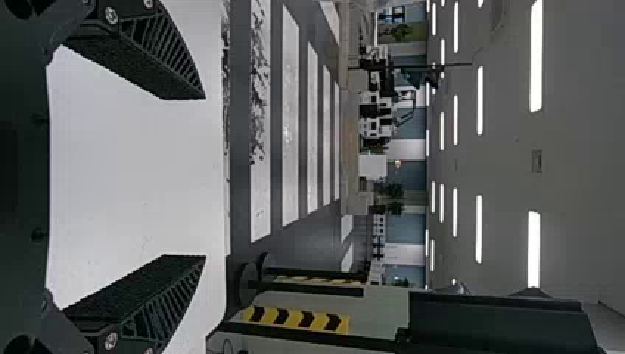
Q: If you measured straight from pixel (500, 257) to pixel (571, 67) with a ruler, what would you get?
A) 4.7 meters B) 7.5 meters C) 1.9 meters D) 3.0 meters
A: D
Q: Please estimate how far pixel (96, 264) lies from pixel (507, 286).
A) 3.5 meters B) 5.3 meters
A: B
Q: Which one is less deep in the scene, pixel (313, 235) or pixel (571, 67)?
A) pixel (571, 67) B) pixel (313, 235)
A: A
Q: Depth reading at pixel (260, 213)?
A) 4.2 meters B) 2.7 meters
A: B
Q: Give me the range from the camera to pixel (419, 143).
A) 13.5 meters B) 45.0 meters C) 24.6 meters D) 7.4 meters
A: A
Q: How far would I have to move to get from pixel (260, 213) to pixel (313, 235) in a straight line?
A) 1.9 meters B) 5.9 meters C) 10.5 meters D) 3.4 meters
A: A
